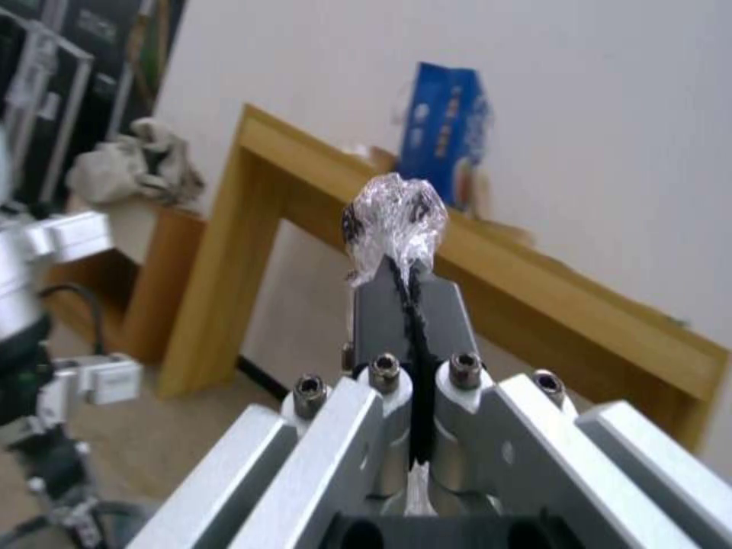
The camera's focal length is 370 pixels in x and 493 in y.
In this image, the depth of point (611, 367) is roughly 1.229 m.
Measured from the camera, the wooden bench near (534, 283) is 1.018 m away.
Along the camera's viewing axis, the blue packet near (446, 133) is 1.108 m out.
In terms of distance to the camera, between point (64, 117) and point (469, 225) the larger belongs to point (64, 117).
From the viewpoint of this photo, point (715, 358) is 0.882 m away.
Looking at point (238, 364) and point (660, 410), the one further back is point (238, 364).
From the viewpoint of this photo, point (579, 110) is 1.346 m away.
The wooden bench near (534, 283) and the blue packet near (446, 133) are 0.413 m apart.
